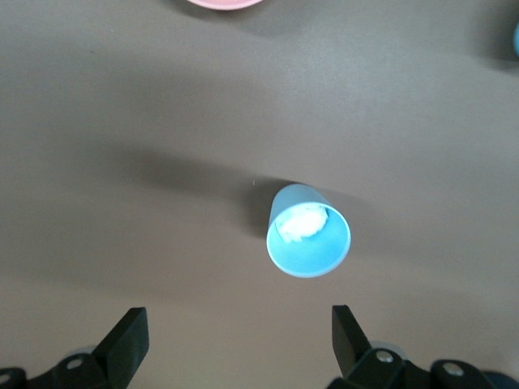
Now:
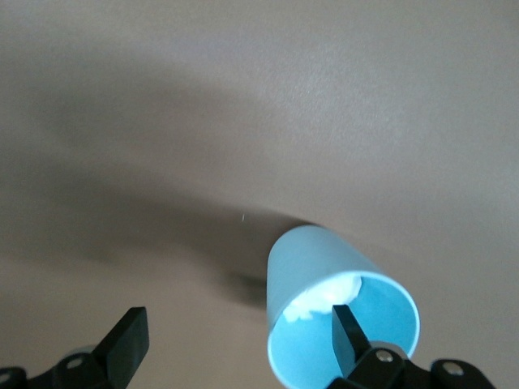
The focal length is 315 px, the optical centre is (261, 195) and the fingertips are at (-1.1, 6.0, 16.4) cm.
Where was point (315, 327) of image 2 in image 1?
[304, 246]
